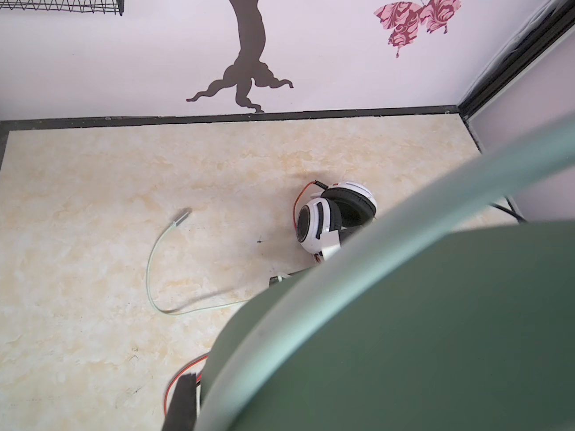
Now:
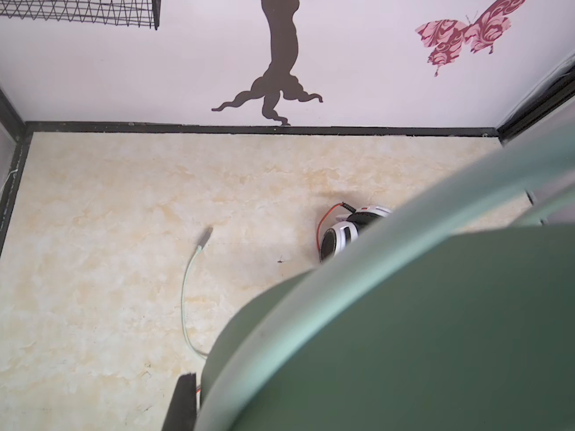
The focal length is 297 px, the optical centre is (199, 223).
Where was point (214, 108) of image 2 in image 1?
[189, 98]
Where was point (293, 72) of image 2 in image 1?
[262, 59]
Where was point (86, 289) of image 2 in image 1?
[70, 281]
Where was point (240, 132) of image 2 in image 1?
[215, 121]
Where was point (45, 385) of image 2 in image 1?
[34, 377]
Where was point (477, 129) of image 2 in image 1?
[439, 107]
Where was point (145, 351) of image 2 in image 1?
[132, 336]
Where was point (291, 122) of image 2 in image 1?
[264, 109]
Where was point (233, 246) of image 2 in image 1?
[213, 230]
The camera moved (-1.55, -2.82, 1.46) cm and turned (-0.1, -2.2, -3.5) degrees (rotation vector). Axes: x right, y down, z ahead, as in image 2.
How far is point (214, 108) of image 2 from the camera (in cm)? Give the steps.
In image 1: (189, 98)
Lens distortion: small, but non-square pixels can throw off triangulation
Estimated depth ≈ 68.7 cm
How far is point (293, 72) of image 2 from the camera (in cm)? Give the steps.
In image 1: (262, 59)
Lens distortion: small, but non-square pixels can throw off triangulation
Estimated depth ≈ 61.8 cm
